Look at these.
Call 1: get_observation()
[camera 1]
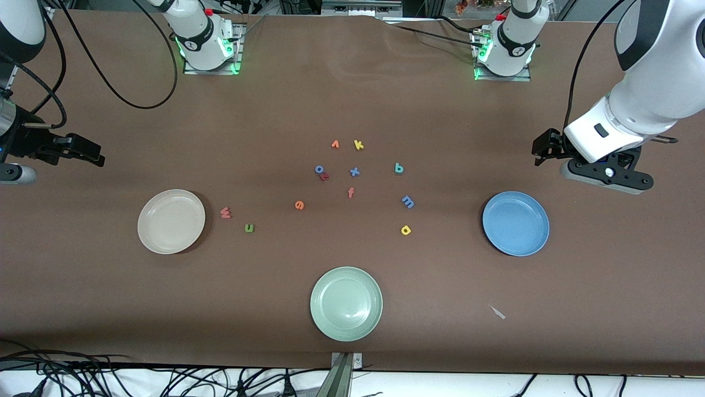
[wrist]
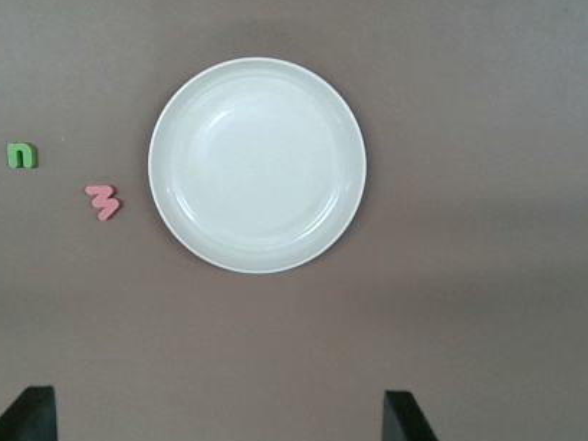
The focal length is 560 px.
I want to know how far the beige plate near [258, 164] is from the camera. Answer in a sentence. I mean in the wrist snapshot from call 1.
From where the picture was taken, the beige plate near [258, 164] is about 52.4 centimeters away.
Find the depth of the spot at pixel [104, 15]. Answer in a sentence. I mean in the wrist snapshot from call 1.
Judging by eye, the spot at pixel [104, 15] is 49.4 centimeters from the camera.
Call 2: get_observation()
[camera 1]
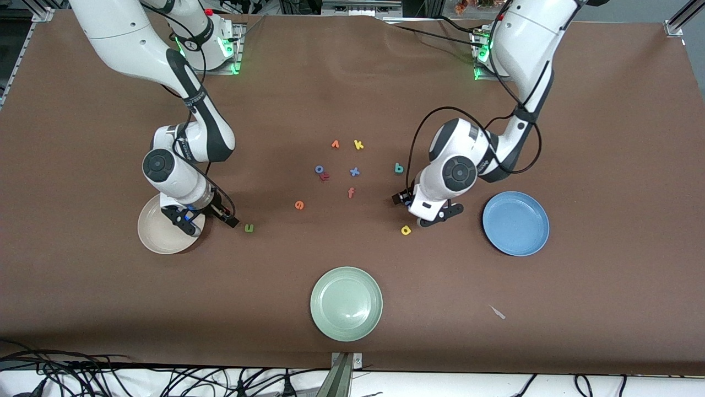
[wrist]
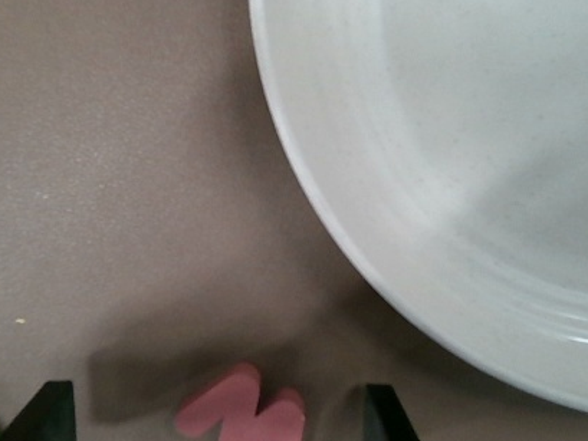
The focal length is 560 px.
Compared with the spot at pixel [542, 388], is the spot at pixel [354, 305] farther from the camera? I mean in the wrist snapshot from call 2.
yes
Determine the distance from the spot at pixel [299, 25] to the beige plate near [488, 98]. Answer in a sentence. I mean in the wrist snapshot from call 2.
The spot at pixel [299, 25] and the beige plate near [488, 98] sit about 4.9 centimeters from each other.
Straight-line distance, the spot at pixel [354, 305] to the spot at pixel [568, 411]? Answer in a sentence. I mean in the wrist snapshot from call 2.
The spot at pixel [568, 411] lies at a distance from the spot at pixel [354, 305] of about 6.4 centimeters.
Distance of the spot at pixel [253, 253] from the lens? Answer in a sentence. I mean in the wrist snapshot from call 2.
The distance from the camera to the spot at pixel [253, 253] is 14.9 centimeters.
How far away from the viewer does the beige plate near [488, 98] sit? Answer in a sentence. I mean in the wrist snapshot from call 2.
The range from the camera to the beige plate near [488, 98] is 13.6 centimeters.
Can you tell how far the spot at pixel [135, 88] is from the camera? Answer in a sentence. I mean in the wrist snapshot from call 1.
Relative to the camera, the spot at pixel [135, 88] sits at a depth of 50.9 centimeters.
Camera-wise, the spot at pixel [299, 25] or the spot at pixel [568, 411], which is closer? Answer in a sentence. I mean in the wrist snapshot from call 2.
Out of the spot at pixel [299, 25] and the spot at pixel [568, 411], closest to the camera is the spot at pixel [299, 25].
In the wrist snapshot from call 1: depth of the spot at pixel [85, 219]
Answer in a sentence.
The spot at pixel [85, 219] appears at a camera distance of 53.3 centimeters.
